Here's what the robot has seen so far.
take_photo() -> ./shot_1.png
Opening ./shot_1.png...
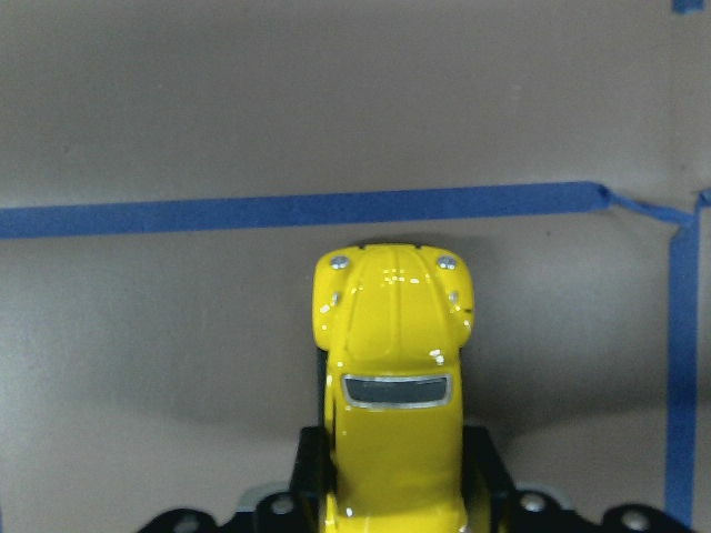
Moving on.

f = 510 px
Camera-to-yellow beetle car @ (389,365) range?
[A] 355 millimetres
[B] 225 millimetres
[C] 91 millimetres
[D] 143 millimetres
[D]
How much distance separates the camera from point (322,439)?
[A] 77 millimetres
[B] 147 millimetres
[B]
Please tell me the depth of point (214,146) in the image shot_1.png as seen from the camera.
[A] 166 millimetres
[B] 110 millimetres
[A]
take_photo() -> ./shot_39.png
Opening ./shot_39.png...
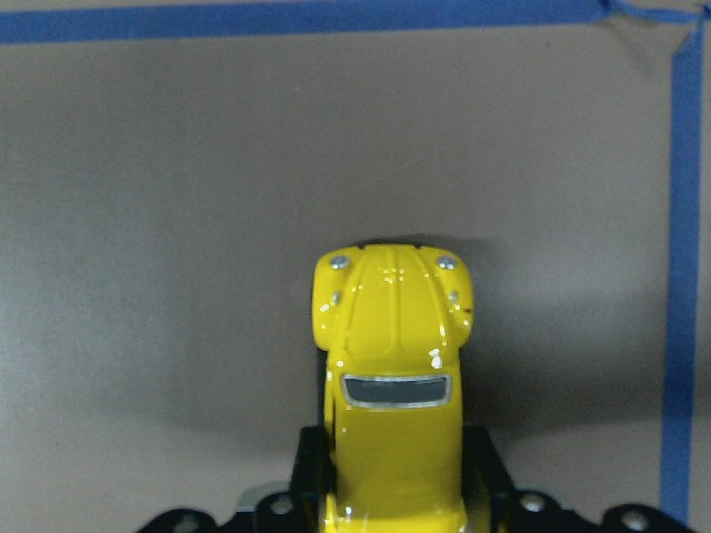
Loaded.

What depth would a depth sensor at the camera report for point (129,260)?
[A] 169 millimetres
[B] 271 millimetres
[A]
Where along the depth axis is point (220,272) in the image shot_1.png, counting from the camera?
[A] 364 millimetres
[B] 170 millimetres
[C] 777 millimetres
[B]
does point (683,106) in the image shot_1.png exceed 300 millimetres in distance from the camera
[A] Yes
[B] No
[B]
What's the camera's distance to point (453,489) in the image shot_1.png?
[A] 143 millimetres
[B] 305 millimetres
[A]
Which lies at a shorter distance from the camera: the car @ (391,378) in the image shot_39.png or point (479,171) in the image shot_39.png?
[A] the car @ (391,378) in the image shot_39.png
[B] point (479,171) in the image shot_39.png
[A]
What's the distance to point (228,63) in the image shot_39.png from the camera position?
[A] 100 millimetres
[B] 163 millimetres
[B]
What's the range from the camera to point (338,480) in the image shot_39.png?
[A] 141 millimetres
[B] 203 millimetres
[A]
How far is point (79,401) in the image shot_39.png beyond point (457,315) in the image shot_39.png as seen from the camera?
25 millimetres.
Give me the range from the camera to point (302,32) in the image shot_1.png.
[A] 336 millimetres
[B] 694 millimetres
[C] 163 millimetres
[C]
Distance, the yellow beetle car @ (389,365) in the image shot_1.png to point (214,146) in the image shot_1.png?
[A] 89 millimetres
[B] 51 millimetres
[A]
